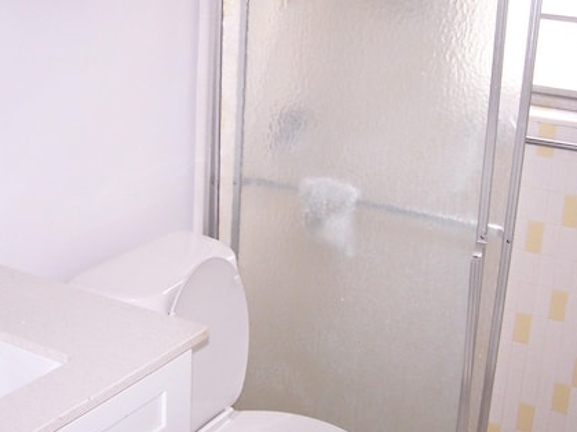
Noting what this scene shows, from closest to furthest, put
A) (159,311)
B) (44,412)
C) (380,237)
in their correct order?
(44,412) < (159,311) < (380,237)

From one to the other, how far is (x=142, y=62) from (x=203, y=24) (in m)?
0.26

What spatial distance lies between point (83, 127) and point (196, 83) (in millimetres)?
469

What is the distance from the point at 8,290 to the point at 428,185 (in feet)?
3.42

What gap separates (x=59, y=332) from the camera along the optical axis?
1765mm

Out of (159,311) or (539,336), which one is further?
(539,336)

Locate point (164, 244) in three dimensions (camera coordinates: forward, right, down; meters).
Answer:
(2.36, -0.29, 0.07)

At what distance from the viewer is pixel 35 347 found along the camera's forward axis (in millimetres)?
1702

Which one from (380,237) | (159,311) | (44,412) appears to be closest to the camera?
(44,412)

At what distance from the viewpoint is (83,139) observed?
89.0 inches

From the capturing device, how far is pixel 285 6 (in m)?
2.50

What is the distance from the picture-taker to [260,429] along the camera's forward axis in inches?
95.3

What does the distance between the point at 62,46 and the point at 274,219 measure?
31.3 inches

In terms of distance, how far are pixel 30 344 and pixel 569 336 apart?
1.75 meters

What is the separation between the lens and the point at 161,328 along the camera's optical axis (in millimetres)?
1829

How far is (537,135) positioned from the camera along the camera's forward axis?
2836mm

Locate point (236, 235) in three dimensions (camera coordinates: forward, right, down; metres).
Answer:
(2.75, -0.14, 0.05)

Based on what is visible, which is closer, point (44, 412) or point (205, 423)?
point (44, 412)

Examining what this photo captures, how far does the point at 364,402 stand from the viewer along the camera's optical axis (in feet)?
8.78

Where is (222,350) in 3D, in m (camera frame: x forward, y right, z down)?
(2.40, -0.16, 0.32)

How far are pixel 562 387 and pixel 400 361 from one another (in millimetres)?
654

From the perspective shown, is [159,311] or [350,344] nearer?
[159,311]

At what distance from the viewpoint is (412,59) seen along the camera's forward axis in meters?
2.36
